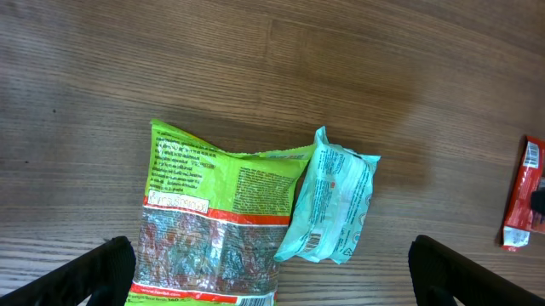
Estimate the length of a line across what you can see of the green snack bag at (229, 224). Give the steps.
Actual size ≈ 12.2 cm
Edges: (143, 213), (285, 232)
Size in the image = √((285 − 143)² + (232 − 213)²) = 143 px
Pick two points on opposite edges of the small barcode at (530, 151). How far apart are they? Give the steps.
Actual size ≈ 3.3 cm
Edges: (530, 142), (530, 167)
Size in the image = 167 − 142 = 25 px
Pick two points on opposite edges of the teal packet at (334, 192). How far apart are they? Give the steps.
Actual size ≈ 11.0 cm
Edges: (312, 261), (349, 150)
Size in the image = √((349 − 312)² + (261 − 150)²) = 117 px
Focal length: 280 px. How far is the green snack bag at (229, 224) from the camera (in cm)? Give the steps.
Depth = focal length × actual size / size in the image = 280 × 12.2 / 143 = 23.9 cm
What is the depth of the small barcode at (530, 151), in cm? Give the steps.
Depth = focal length × actual size / size in the image = 280 × 3.3 / 25 = 37.0 cm
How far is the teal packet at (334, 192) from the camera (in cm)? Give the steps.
Depth = focal length × actual size / size in the image = 280 × 11.0 / 117 = 26.3 cm
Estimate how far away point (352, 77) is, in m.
0.290
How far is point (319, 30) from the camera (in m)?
0.278
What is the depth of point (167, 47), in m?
0.241
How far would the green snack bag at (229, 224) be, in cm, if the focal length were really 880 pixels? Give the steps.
Depth = focal length × actual size / size in the image = 880 × 12.2 / 143 = 75.1 cm
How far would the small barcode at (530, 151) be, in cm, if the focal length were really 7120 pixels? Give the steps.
Depth = focal length × actual size / size in the image = 7120 × 3.3 / 25 = 939.8 cm
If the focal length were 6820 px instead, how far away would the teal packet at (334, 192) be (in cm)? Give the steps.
Depth = focal length × actual size / size in the image = 6820 × 11.0 / 117 = 641.2 cm
